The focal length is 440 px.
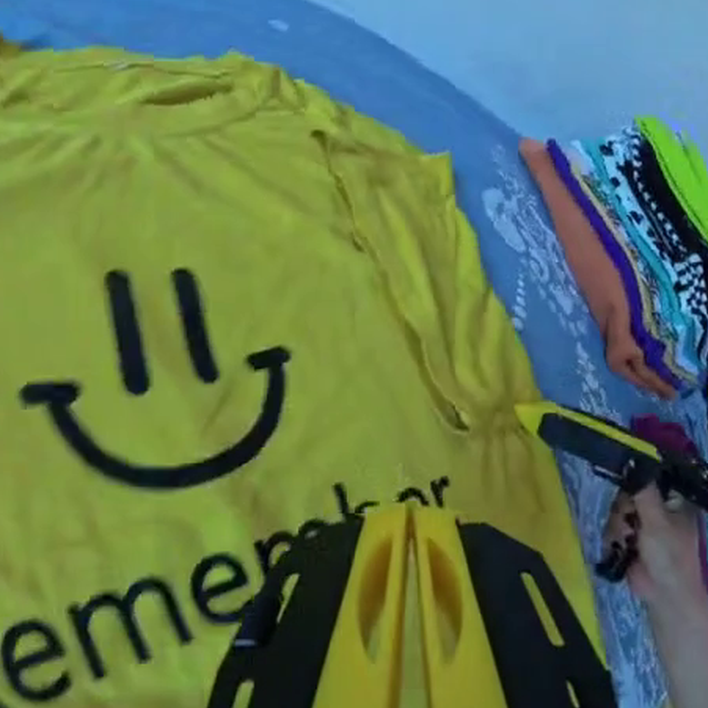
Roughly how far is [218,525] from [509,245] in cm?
66.8

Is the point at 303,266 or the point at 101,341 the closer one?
the point at 101,341

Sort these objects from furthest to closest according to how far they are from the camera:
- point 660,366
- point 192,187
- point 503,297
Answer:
point 660,366, point 503,297, point 192,187

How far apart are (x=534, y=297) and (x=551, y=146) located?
1.680 ft

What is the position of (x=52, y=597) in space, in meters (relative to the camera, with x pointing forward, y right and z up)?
(0.213, -0.197, -0.129)

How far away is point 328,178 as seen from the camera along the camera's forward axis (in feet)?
1.78

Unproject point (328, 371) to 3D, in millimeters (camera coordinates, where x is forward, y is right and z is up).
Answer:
(416, -23, -15)

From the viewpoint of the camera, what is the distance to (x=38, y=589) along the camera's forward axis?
0.21 metres

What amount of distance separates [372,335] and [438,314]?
11.5cm

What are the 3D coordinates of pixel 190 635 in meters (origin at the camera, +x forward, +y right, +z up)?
(0.242, -0.117, -0.175)

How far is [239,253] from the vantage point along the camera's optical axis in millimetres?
425

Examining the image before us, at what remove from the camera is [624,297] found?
809 mm

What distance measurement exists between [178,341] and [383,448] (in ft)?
0.67

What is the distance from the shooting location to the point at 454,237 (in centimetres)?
64.5

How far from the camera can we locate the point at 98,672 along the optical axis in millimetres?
200

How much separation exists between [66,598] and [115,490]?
7.9cm

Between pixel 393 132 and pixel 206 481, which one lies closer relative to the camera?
pixel 206 481

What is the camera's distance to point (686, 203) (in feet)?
2.46

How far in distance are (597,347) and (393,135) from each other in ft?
1.80

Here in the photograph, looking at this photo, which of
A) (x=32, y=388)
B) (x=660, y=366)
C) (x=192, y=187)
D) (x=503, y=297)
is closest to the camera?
(x=32, y=388)

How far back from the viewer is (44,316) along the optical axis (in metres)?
0.30

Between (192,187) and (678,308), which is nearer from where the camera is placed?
(192,187)

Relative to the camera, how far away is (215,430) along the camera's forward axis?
33.1 centimetres
